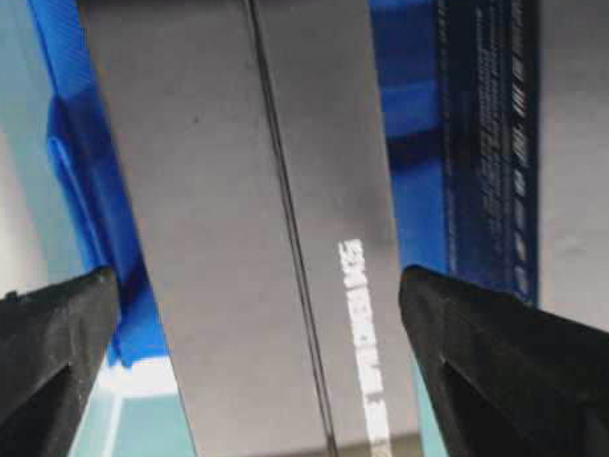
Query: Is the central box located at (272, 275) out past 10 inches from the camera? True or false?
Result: false
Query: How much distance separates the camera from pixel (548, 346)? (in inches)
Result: 4.4 inches
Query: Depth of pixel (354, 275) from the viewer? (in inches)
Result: 6.8 inches
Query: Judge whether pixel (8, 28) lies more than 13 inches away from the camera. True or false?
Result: false
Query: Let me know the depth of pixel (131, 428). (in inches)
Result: 10.2 inches
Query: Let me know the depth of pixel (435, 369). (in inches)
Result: 5.7 inches
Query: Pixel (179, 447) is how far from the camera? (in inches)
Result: 9.8 inches
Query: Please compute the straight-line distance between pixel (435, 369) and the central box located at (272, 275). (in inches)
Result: 1.7 inches
